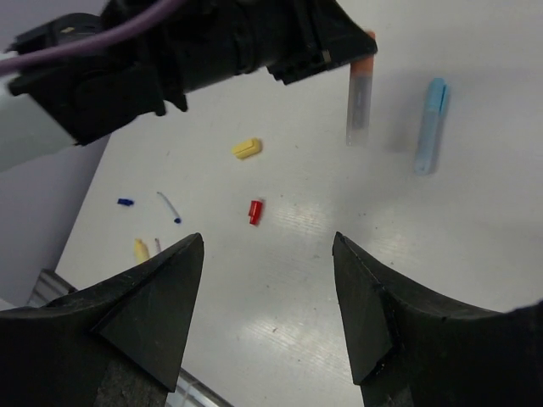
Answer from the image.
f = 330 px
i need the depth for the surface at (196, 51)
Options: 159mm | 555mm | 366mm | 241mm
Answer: 241mm
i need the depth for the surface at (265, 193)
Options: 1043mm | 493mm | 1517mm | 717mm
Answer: 493mm
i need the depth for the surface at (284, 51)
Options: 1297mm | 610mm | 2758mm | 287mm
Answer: 287mm
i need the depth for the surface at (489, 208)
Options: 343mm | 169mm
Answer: 343mm
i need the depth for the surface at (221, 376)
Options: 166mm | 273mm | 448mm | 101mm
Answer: 448mm
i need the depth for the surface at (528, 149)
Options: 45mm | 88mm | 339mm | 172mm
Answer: 339mm
